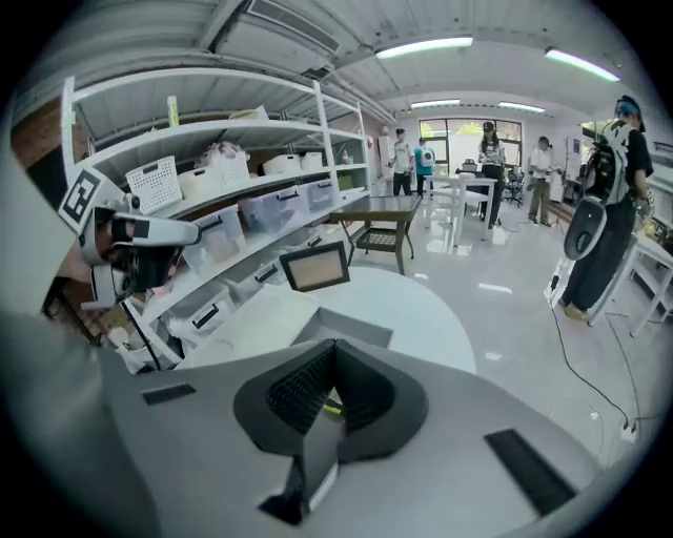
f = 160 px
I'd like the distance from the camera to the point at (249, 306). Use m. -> 0.270
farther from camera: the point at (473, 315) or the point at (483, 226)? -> point at (483, 226)
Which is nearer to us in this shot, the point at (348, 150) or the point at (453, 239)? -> point at (453, 239)
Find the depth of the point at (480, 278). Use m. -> 1.181
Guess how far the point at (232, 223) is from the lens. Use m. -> 0.834
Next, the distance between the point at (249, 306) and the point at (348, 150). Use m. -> 2.729
